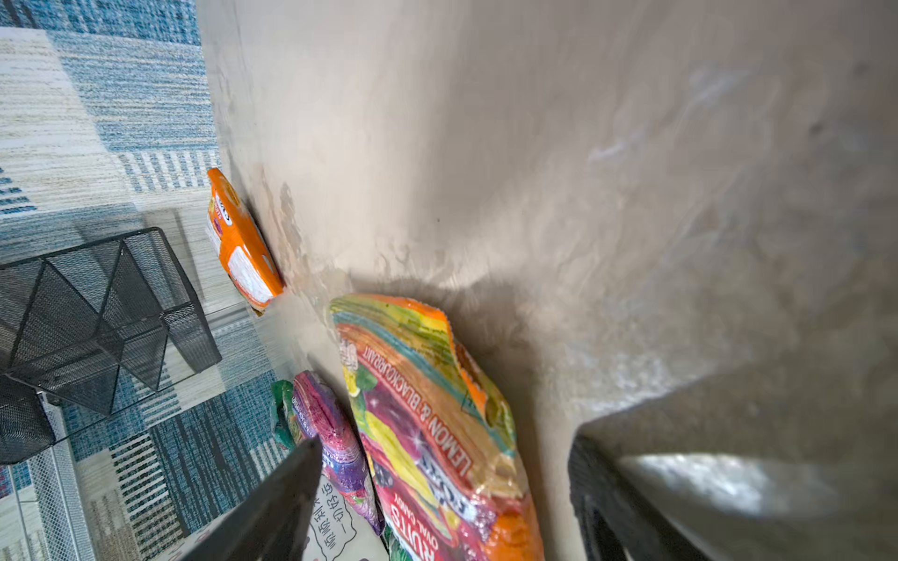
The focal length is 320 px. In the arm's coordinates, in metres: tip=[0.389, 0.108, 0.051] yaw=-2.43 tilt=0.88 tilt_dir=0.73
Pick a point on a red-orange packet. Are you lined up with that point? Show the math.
Red-orange packet: pixel (438, 427)
Going straight down, the gripper lands at: (486, 418)
Error right in the image ≈ -0.014 m
Error up in the image ≈ -0.008 m
Image right, in the arm's axes = (cos(yaw), sin(yaw)) = (cos(-2.43), sin(-2.43)) = (-0.757, -0.653)
Image up, in the arm's axes = (-sin(yaw), cos(yaw)) = (0.653, -0.757)
Move = error right * image right + error up * image up = -0.014 * (-0.757, -0.653) + (-0.008) * (0.653, -0.757) = (0.005, 0.015) m
Target = tip + move = (0.389, 0.108) + (0.005, 0.015) = (0.394, 0.123) m
Length of the move = sqrt(0.005^2 + 0.015^2) = 0.016 m
Lined up (within 0.02 m)? 0.016 < 0.02, so yes
